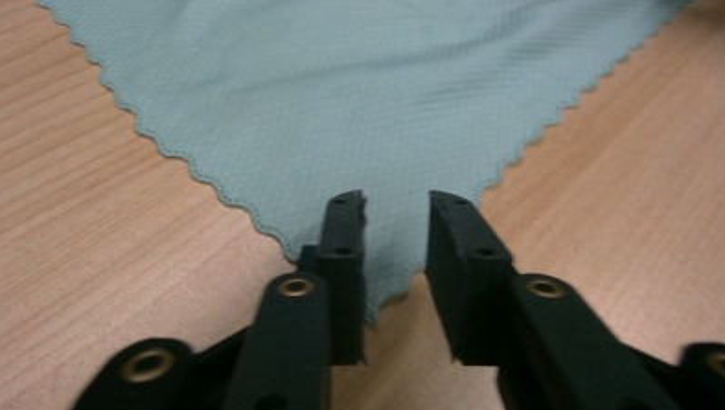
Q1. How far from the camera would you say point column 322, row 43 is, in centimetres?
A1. 15.9 centimetres

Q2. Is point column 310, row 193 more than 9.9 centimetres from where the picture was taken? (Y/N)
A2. Y

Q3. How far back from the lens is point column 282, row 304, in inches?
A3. 2.5 inches

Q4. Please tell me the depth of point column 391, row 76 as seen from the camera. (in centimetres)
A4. 15.2 centimetres

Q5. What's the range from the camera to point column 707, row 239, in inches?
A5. 5.1 inches

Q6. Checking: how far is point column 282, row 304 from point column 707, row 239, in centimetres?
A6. 14.1 centimetres

